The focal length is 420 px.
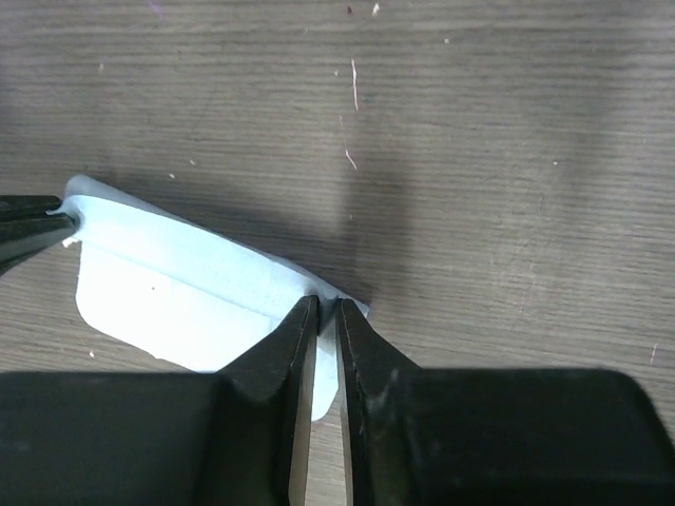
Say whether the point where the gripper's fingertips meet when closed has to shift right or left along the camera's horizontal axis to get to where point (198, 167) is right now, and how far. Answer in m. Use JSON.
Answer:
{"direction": "left", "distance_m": 0.053}

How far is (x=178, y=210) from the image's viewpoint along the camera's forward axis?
180mm

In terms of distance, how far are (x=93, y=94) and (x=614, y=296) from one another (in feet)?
0.728

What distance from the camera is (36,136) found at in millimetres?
185

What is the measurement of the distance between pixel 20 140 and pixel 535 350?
24.3 cm

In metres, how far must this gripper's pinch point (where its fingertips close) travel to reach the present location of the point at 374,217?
0.041

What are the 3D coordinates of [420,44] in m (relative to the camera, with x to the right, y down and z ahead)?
(0.030, -0.073, 0.141)

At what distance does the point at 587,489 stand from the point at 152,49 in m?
0.188

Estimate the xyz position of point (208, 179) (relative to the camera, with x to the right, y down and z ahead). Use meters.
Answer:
(-0.052, -0.033, 0.173)

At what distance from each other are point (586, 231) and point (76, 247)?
0.221 metres

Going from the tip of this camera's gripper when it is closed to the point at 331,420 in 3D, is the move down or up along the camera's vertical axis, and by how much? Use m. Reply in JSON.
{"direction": "down", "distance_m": 0.059}

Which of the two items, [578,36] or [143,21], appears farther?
[143,21]

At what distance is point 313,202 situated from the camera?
0.166 meters

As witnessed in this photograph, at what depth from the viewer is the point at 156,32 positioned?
15.9 cm

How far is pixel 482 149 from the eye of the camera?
0.146m

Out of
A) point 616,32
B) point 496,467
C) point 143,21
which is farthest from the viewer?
point 143,21

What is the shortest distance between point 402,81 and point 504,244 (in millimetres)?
70

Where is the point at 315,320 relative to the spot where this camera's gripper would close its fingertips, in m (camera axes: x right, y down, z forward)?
(-0.003, 0.003, -0.011)

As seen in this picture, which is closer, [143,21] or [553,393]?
[553,393]

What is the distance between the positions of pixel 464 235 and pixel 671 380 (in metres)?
0.096

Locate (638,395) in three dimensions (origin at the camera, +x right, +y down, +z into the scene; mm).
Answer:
(26, 12, 34)

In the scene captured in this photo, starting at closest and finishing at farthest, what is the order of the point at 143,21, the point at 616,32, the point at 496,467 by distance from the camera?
the point at 496,467 → the point at 616,32 → the point at 143,21

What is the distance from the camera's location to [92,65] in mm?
169

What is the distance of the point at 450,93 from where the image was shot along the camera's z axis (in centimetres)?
14.3

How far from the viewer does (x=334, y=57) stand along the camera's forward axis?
0.148 meters

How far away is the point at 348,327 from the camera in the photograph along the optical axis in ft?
0.365
